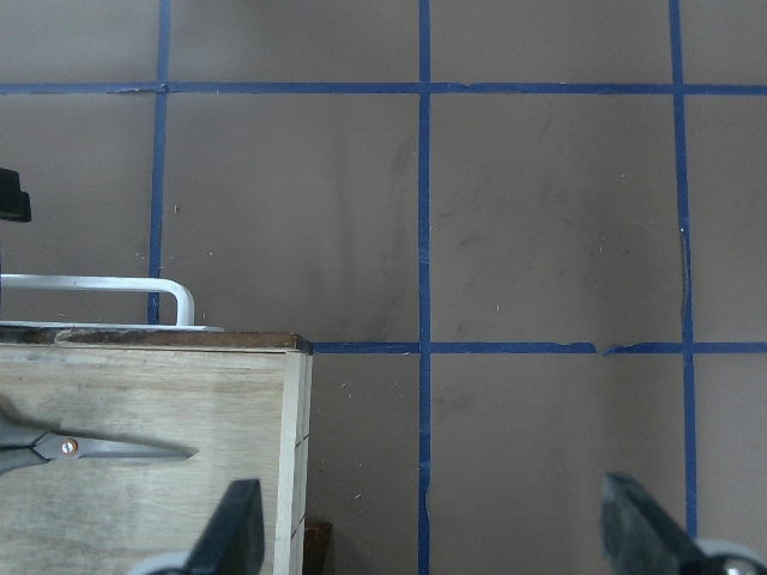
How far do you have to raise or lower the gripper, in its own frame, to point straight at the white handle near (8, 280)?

Up by 0.043 metres

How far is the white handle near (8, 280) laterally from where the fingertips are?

Left by 0.253 metres

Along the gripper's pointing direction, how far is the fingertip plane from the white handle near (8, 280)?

0.194 metres

